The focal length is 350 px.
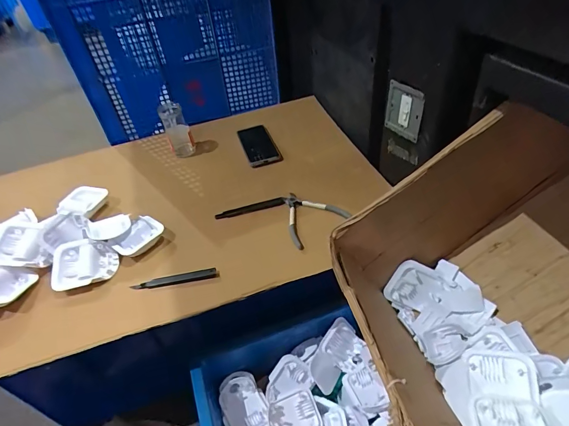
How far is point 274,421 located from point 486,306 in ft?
1.42

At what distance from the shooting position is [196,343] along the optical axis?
887 mm

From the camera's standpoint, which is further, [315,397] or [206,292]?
[315,397]

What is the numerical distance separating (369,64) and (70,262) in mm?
684

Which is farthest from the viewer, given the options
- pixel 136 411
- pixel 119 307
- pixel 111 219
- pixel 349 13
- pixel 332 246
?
pixel 136 411

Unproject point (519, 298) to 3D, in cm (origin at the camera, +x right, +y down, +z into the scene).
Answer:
(38.0, 13.8, 56.6)

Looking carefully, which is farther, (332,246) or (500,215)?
(500,215)

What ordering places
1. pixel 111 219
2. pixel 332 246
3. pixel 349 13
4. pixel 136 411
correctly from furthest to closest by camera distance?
pixel 136 411 → pixel 349 13 → pixel 111 219 → pixel 332 246

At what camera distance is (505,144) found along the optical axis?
1.666 feet

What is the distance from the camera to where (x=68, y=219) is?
2.145 ft

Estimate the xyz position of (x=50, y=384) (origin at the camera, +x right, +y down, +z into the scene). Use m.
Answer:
(-0.542, 0.397, 0.810)

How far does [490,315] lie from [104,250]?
2.196 feet

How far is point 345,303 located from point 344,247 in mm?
213

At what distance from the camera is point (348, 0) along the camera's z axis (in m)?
0.68

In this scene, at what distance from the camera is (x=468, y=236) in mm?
626

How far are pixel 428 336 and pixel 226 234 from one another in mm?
398

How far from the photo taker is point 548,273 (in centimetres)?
55.3

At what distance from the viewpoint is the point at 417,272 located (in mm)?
614

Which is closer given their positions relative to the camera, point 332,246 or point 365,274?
point 332,246

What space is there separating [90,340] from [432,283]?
1.846 feet

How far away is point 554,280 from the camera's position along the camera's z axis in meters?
0.55

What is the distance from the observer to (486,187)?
563 millimetres

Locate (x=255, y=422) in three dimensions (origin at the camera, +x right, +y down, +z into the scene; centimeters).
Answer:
(-5.5, 40.1, 66.9)
